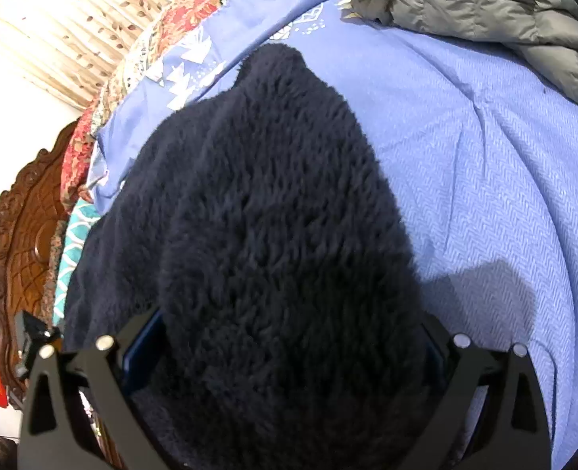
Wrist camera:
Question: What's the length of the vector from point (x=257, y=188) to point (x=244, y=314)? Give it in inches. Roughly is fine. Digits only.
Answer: 2

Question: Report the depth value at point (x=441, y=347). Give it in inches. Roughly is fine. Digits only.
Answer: 3

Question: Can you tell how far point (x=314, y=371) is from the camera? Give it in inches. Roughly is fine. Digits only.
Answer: 3

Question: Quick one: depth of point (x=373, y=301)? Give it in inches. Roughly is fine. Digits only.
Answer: 3

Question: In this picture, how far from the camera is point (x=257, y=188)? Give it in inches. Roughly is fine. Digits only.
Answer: 4

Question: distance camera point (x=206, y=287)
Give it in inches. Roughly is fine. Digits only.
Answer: 3

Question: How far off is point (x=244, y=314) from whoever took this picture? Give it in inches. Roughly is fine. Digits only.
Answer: 3

